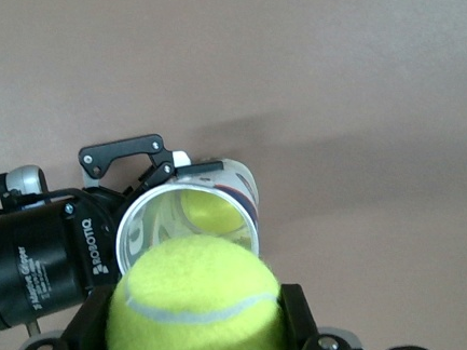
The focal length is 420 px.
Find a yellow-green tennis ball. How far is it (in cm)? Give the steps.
Position in the image: (196, 325)
Opposite edges: (108, 321), (283, 321)
Size in the image = 283 - 108 = 175 px
True size ≈ 5.6 cm
Depth = focal length · true size / size in the image = 420 · 5.6 / 175 = 13.4 cm
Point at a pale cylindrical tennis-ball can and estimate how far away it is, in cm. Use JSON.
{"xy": [208, 213], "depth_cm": 33.5}
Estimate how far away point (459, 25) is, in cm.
39.2
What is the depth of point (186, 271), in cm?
13.6
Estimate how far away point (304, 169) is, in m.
0.422
